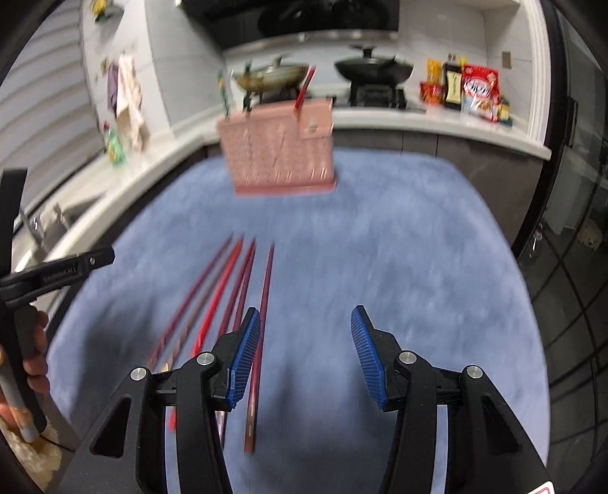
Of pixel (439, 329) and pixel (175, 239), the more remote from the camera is pixel (175, 239).
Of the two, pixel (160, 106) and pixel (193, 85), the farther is pixel (193, 85).
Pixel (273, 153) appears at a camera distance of 34.3 cm.
